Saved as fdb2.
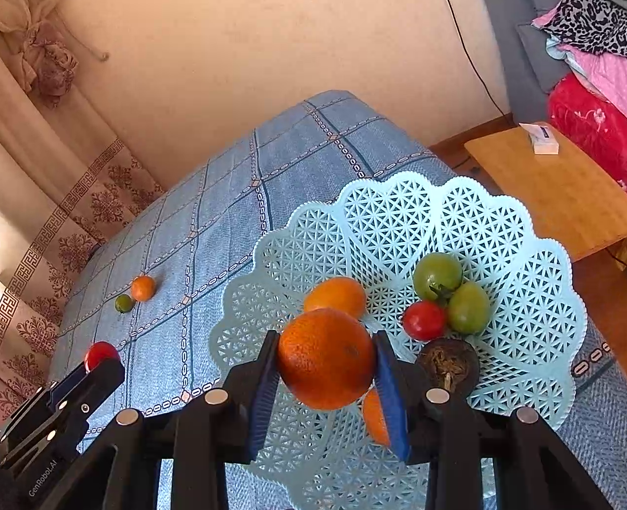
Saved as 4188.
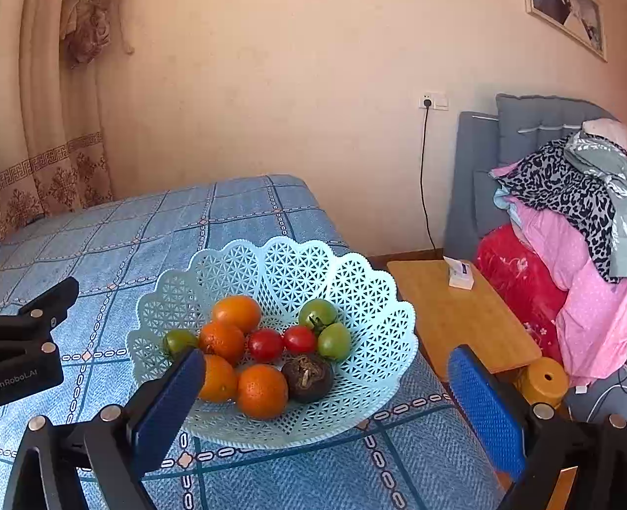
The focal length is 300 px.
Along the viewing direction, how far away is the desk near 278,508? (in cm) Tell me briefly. I'd say 13.4 cm.
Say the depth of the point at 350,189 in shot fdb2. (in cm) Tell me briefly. I'd estimate 22.4 cm.
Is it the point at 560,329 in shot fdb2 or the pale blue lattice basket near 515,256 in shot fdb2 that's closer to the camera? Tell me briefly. the point at 560,329 in shot fdb2
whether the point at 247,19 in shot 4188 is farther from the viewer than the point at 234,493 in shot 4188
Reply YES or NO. YES
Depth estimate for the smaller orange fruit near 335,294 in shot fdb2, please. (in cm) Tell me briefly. Depth: 19.6 cm.
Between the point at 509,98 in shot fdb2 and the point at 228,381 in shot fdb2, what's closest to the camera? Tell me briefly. The closer one is the point at 228,381 in shot fdb2.
